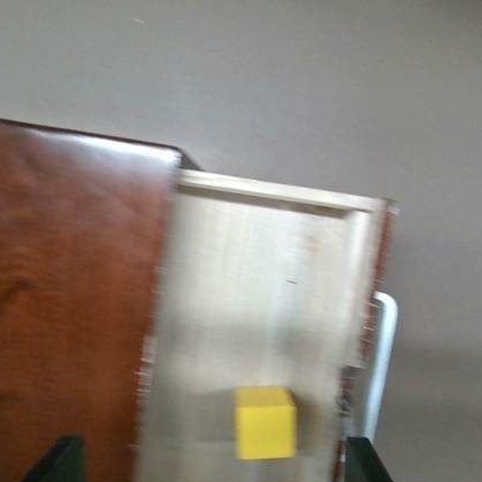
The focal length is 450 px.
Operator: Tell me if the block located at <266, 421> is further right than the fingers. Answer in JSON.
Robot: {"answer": true}
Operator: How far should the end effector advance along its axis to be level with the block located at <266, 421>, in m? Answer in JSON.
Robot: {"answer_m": 0.223}
